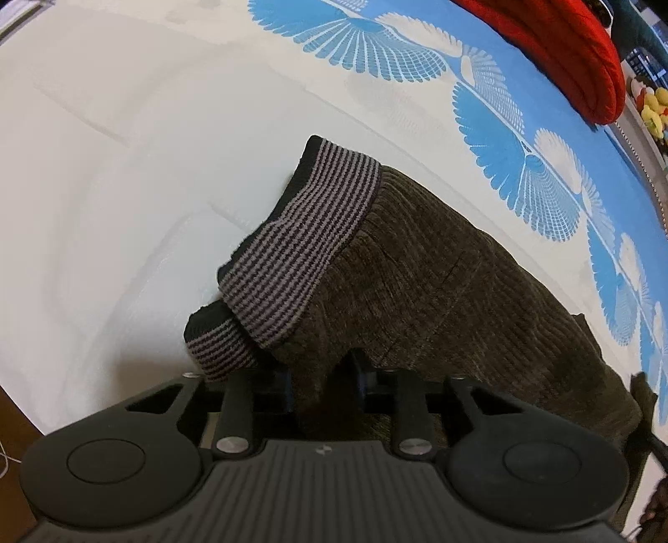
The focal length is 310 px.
distance from camera to the bed sheet located at 104,188?
About 16.9 cm.
